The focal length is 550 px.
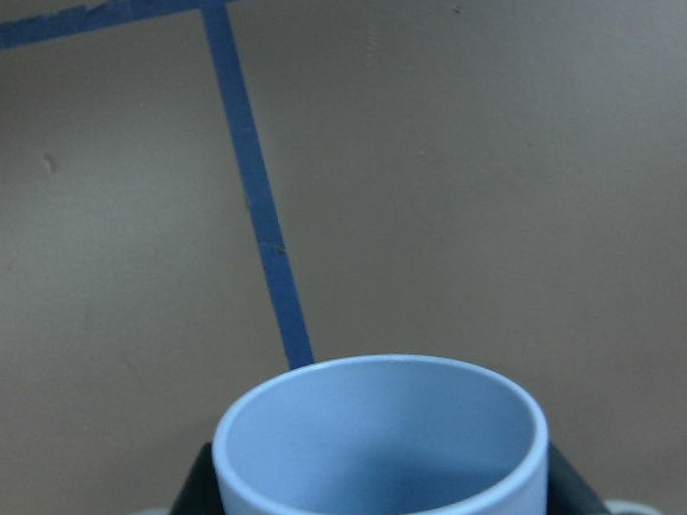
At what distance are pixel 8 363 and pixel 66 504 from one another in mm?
56

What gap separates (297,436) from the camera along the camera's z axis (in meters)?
0.18

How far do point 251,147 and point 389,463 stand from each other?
128 mm

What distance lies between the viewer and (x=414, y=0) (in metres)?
0.21

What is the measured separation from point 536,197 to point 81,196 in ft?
0.56

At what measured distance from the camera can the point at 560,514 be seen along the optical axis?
0.411 feet

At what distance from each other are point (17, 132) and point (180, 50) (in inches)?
2.65

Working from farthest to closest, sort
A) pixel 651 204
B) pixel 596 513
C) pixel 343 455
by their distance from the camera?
pixel 651 204 → pixel 343 455 → pixel 596 513

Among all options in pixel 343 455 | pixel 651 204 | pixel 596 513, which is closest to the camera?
pixel 596 513

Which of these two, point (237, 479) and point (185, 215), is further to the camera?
point (185, 215)

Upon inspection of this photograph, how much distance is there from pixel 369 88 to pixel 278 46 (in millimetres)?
38

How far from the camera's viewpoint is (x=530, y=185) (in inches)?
8.33

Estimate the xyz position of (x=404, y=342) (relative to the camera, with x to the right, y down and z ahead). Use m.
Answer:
(0.023, 0.032, 0.206)

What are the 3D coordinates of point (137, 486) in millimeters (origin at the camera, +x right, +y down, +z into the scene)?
(-76, 84, 198)

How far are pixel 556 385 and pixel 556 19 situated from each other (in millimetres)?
142

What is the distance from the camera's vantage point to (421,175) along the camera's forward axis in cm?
20.9

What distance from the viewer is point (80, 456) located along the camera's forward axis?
197mm

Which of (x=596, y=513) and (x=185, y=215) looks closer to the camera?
(x=596, y=513)

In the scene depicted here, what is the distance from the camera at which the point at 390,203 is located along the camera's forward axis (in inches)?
8.17

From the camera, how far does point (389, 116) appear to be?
209 millimetres

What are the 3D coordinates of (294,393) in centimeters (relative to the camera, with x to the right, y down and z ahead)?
(-1.7, 4.7, 18.7)

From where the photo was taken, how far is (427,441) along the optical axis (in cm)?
20.5
